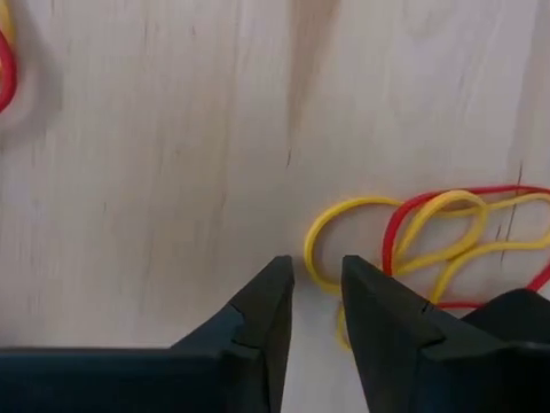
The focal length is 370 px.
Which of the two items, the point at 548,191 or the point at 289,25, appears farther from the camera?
the point at 548,191

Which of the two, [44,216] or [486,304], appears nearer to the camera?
[44,216]

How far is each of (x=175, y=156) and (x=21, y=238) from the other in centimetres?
4.3

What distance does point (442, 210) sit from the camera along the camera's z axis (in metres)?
0.113

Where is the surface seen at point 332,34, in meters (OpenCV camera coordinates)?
(0.015, -0.045, 0.098)

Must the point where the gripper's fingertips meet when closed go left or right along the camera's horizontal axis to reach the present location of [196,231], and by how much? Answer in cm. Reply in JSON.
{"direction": "left", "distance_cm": 3.5}

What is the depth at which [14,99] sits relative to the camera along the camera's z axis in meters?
0.088

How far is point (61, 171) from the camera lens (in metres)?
0.092

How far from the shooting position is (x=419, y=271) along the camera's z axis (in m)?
0.116

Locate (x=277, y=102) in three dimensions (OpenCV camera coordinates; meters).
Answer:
(0.001, -0.027, 0.098)

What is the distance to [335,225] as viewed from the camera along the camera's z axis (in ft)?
0.353

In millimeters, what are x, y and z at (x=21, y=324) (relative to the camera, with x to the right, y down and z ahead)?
(-66, 31, 97)

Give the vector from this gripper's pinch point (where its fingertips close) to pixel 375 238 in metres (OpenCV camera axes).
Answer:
(0.017, -0.011, 0.002)

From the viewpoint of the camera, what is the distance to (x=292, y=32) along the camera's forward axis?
0.096m

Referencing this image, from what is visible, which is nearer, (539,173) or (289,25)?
(289,25)

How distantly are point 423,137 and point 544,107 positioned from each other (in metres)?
0.043

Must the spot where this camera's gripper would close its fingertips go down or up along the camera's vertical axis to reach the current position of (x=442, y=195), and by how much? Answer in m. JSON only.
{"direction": "up", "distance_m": 0.023}

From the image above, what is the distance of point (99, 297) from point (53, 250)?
1.7 centimetres

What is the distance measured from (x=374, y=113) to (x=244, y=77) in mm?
37

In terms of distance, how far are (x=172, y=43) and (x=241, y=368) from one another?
0.263 feet

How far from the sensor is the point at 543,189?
0.386 ft

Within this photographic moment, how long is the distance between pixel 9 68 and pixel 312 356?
0.109 metres

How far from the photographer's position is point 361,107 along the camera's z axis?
103 mm

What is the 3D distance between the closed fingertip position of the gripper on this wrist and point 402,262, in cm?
2.7

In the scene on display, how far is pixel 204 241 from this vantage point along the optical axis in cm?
10.2
